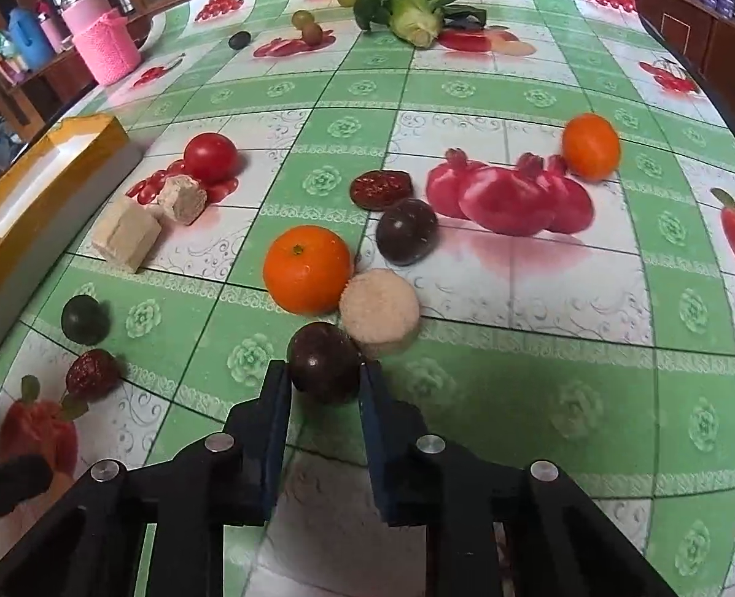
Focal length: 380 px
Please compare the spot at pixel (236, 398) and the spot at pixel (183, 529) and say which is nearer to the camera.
The spot at pixel (183, 529).
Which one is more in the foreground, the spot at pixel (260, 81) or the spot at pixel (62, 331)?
The spot at pixel (62, 331).
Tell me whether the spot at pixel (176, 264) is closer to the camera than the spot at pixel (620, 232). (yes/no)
No.
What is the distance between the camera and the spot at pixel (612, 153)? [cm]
Approximately 14.9 cm.
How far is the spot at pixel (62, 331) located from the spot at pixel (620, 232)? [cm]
Approximately 30.1 cm.
